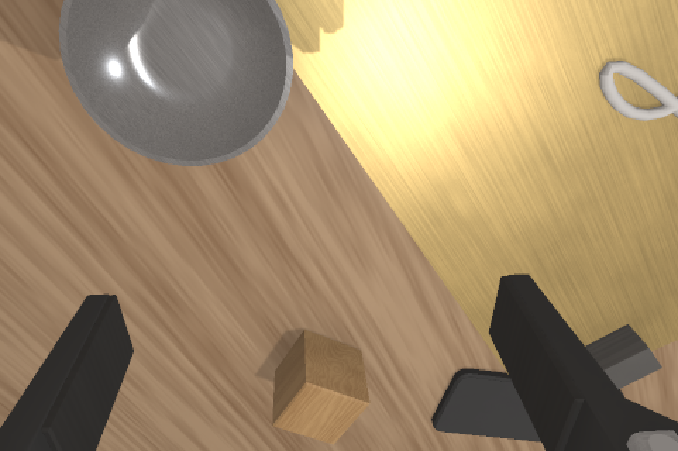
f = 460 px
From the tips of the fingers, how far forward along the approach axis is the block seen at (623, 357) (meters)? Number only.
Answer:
0.133
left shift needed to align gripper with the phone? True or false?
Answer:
False
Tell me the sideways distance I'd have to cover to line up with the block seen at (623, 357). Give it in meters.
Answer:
right 0.219
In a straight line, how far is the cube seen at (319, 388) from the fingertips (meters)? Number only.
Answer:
0.200
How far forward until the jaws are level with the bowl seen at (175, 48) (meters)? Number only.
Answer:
0.152
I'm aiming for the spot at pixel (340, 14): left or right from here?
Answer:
right
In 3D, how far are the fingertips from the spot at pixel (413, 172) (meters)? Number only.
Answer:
0.173
